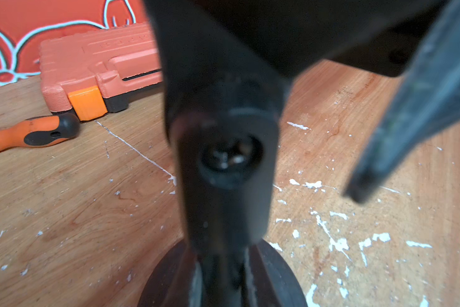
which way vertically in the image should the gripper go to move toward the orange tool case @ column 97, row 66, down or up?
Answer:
up
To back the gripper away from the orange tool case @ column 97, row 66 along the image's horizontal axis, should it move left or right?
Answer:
right
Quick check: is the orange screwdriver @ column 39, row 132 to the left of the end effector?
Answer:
yes
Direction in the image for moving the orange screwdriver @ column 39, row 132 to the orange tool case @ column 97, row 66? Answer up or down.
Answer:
up
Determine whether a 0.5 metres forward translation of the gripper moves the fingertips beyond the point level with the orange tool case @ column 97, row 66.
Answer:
yes
